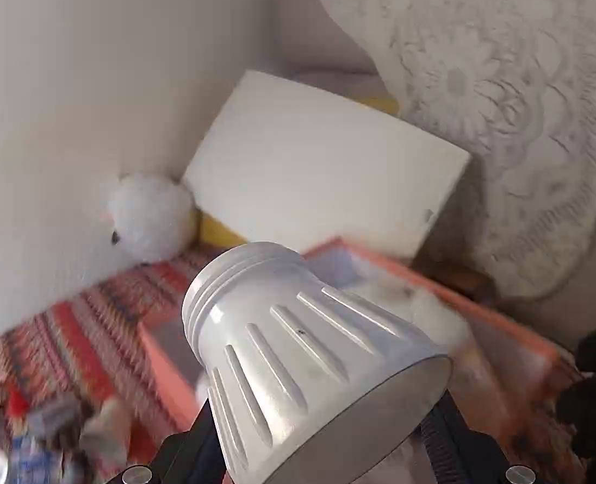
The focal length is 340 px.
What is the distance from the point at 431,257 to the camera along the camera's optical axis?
573 millimetres

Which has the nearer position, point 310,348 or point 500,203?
point 310,348

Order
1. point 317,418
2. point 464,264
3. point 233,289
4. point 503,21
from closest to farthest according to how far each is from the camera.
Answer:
point 317,418
point 233,289
point 503,21
point 464,264

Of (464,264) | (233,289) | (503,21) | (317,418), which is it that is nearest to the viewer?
(317,418)

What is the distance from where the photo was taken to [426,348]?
71mm

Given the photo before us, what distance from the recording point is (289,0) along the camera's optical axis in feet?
1.83

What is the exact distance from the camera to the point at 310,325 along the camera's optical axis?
0.08 metres

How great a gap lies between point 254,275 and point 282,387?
45 mm

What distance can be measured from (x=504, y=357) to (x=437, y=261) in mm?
296

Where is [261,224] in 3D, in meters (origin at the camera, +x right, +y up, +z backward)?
(-0.063, 0.031, -0.589)

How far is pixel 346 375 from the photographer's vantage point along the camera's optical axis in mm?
66

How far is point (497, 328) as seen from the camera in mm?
301

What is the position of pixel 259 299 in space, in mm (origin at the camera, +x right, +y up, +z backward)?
(-12, -17, -99)

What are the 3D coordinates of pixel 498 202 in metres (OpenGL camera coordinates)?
(0.321, 0.073, -0.476)

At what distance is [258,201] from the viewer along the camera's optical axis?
600 millimetres

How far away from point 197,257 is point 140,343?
0.25 meters

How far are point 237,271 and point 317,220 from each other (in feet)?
1.47

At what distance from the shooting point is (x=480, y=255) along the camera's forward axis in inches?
20.51

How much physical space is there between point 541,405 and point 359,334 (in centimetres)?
39.5

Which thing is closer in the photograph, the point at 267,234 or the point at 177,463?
the point at 177,463

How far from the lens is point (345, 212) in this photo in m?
0.54

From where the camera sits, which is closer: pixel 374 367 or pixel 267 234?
pixel 374 367

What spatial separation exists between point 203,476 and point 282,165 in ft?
1.85
